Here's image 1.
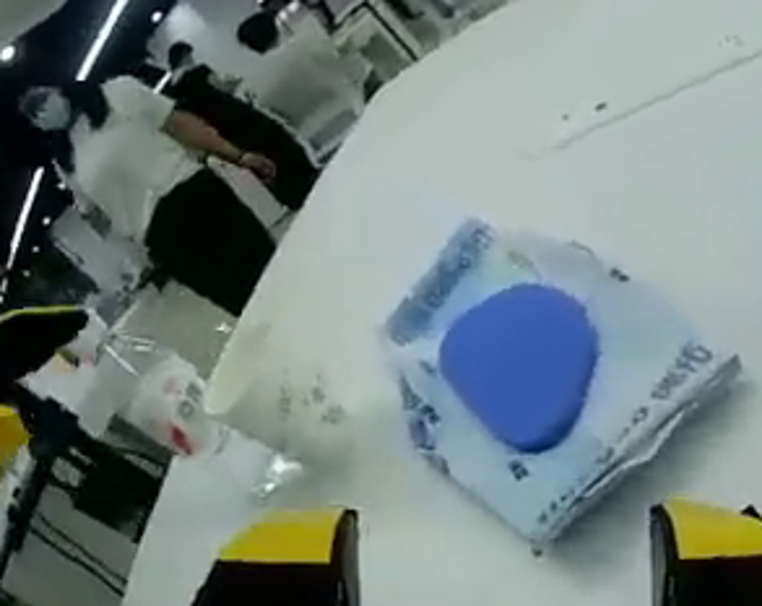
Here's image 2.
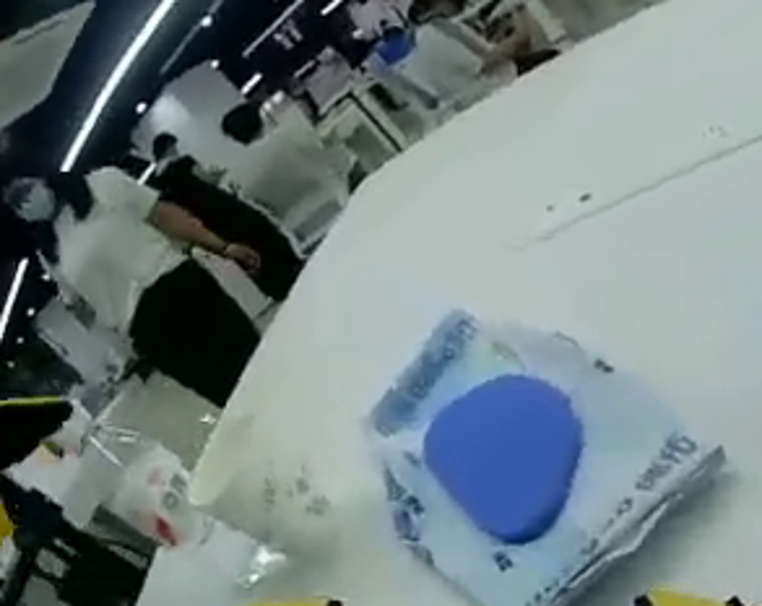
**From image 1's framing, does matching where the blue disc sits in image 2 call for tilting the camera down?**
no

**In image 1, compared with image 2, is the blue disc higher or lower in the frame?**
higher

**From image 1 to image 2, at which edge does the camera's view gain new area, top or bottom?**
top

